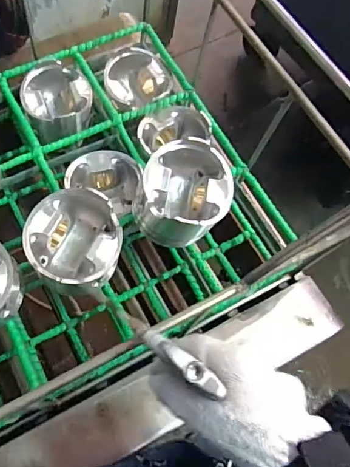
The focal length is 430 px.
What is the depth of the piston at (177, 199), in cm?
55.6
